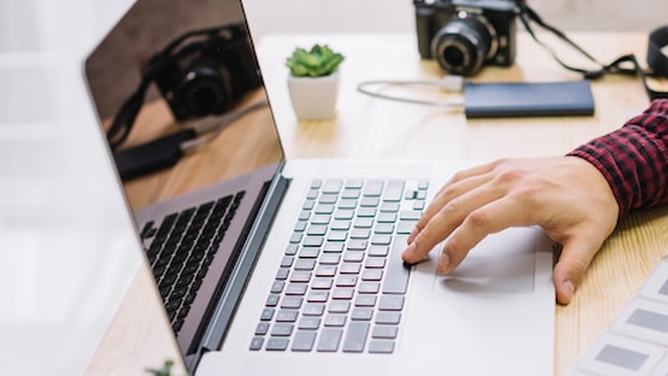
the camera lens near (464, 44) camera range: 60.3 in
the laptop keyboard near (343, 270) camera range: 47.2 in
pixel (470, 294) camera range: 45.7 in
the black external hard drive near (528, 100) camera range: 58.6 in
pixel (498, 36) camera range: 61.8 in
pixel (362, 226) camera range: 49.7 in
